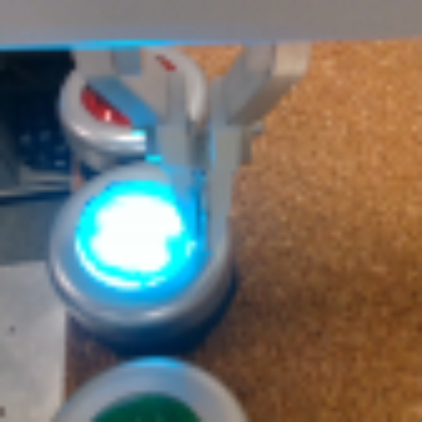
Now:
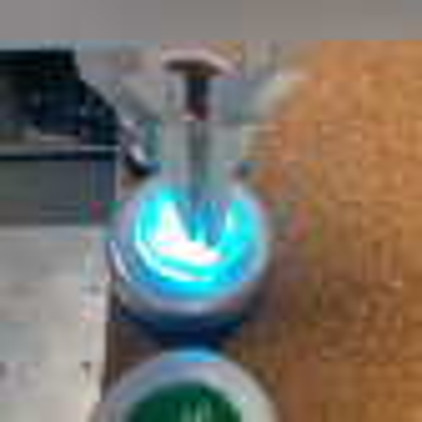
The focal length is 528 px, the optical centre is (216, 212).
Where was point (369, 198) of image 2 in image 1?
[343, 182]
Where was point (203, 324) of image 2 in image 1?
[163, 332]
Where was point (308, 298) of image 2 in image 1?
[285, 295]
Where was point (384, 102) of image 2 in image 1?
[351, 83]
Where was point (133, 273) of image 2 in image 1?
[78, 287]
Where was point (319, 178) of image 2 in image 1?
[287, 167]
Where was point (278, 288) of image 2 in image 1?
[251, 287]
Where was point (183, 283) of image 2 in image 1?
[134, 289]
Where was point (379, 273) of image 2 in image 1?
[360, 260]
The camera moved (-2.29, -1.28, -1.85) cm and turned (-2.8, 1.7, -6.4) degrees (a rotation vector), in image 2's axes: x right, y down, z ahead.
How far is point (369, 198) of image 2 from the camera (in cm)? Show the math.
Same point in image 1: (343, 182)
Lens distortion: small
With the camera's turn undone = (343, 182) rotated by (2.8, -1.7, 6.4) degrees = (331, 170)
Shift in x = 331 − 369 = -38 px
Pixels from centre = 331 − 216 = 115 px
Depth = (focal length × move right − pixels from centre × move ahead) / shift = (528 × (-2.29) − 115 × (-1.85)) / (-38) = (-1209.12 − (-212.75)) / (-38) = -996.37 / (-38) = 26.2 cm
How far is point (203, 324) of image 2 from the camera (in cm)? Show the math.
Same point in image 1: (163, 332)
Lens distortion: small
With the camera's turn undone = (163, 332) rotated by (2.8, -1.7, 6.4) degrees = (136, 298)
Shift in x = 136 − 203 = -67 px
Pixels from centre = 136 − 216 = -80 px
Depth = (focal length × move right − pixels from centre × move ahead) / shift = (528 × (-2.29) − (-80) × (-1.85)) / (-67) = (-1209.12 − 148) / (-67) = -1357.12 / (-67) = 20.3 cm
